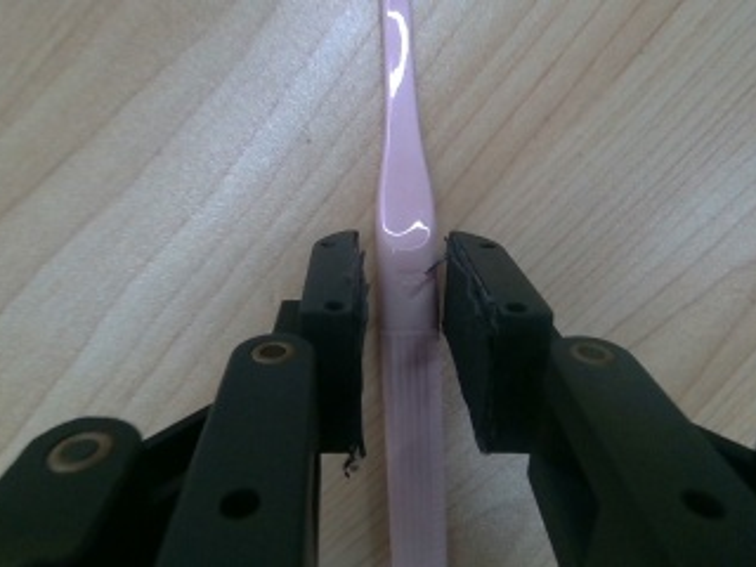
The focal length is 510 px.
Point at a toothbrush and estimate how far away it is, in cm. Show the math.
Position in the image: (407, 223)
Edges: (380, 284), (436, 282)
Size in the image = sqrt((436 - 380)**2 + (284 - 282)**2) = 56 px
Real size ~ 1.1 cm
Depth = focal length * real size / size in the image = 510 * 1.1 / 56 = 10.0 cm
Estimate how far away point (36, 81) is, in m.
0.106
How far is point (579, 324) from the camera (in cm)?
11.8
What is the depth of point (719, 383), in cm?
12.1
